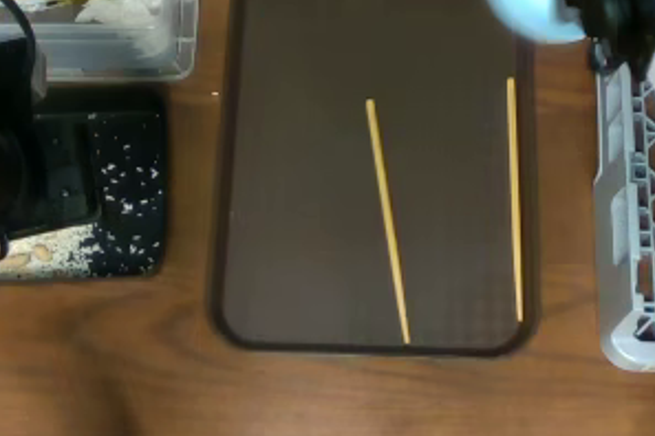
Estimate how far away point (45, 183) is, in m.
0.615
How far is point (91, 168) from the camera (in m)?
0.634
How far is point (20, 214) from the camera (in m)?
0.605
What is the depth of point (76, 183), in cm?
61.3
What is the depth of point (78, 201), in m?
0.611
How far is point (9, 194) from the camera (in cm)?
57.3
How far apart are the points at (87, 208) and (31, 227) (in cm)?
3.9
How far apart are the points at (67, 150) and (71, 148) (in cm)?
0.3
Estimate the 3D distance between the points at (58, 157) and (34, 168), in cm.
2.1
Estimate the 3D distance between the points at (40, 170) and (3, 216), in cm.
3.7
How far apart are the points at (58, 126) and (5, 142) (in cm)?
5.3
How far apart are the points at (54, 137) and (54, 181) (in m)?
0.027
